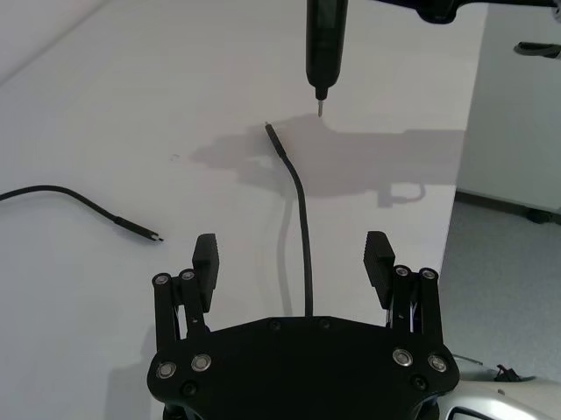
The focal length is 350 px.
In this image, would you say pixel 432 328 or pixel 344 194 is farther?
pixel 344 194

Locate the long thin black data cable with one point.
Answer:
[299,197]

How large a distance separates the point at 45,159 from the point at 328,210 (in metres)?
0.268

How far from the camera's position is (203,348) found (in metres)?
0.108

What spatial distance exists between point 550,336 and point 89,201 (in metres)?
1.384

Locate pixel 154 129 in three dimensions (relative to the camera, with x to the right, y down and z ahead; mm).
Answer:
(-123, -82, 340)

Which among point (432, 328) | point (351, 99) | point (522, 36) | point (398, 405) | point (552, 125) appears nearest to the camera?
point (398, 405)

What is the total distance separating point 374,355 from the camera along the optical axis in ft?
0.342

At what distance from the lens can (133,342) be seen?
21.8 centimetres

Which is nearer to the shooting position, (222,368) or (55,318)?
(222,368)

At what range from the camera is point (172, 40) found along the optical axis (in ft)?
1.454

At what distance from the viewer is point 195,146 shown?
1.056ft

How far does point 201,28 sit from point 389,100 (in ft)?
0.907

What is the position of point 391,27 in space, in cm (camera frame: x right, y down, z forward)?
(14.4, -23.7, 44.1)

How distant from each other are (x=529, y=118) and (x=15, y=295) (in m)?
1.289

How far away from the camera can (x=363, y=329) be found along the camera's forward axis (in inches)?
4.45

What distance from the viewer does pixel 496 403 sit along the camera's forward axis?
63.1 centimetres

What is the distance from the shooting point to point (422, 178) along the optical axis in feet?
0.979
